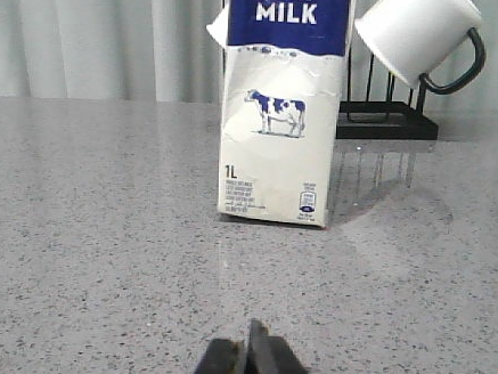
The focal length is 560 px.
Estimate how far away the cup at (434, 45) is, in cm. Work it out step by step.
True span ≈ 10.8 cm
Endpoints: (367, 45), (483, 45)
Span in the image = 483 − 367 = 116 px
Distance = focal length × true span ÷ span in the image = 560 × 10.8 ÷ 116 = 52.1 cm
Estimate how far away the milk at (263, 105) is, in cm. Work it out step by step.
True span ≈ 7.2 cm
Endpoints: (222, 102), (338, 111)
Span in the image = √((338 − 222)² + (111 − 102)²) = 116 px
Distance = focal length × true span ÷ span in the image = 560 × 7.2 ÷ 116 = 34.8 cm
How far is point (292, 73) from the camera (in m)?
0.333
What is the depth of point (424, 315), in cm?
27.9
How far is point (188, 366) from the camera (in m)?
0.240
